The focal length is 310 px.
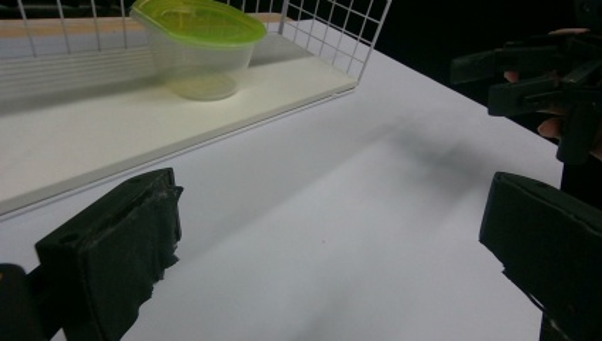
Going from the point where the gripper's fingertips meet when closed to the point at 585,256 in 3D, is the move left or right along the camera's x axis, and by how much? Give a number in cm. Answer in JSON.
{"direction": "right", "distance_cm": 5.0}

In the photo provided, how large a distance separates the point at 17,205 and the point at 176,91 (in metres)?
0.15

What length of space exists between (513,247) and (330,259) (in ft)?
0.45

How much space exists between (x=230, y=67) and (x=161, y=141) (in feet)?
0.30

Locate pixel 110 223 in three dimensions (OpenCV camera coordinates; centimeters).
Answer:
(-3.5, 1.0, 5.6)

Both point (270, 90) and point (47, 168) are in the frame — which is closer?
point (47, 168)

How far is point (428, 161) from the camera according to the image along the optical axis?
0.33 metres

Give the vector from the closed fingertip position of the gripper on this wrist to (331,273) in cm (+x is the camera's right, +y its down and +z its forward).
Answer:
(1.0, 5.9, 8.6)

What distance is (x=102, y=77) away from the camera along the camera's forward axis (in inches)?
10.66

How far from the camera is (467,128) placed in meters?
0.42

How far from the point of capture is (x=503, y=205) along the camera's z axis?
8.6 centimetres

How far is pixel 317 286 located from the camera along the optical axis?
189mm

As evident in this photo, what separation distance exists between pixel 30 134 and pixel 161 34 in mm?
116

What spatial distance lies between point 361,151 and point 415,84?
257 millimetres

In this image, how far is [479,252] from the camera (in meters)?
0.25

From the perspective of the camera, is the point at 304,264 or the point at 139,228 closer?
the point at 139,228

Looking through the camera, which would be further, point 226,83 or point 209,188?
point 226,83

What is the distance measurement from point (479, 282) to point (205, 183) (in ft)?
0.70

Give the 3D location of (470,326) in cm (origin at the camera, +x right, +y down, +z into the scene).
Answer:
(10.9, 10.0, 19.6)

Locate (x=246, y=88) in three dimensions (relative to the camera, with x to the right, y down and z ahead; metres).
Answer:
(-0.058, -0.086, 0.323)

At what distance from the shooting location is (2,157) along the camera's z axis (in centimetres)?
18.4

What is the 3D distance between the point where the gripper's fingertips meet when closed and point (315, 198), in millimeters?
135

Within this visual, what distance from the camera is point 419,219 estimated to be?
10.22 inches

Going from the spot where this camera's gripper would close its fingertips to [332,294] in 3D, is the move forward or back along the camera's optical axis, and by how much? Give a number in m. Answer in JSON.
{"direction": "forward", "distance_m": 0.074}

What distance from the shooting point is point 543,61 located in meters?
0.27

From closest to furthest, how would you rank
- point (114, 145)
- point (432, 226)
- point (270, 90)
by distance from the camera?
point (114, 145) < point (432, 226) < point (270, 90)

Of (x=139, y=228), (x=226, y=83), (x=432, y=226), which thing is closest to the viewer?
(x=139, y=228)
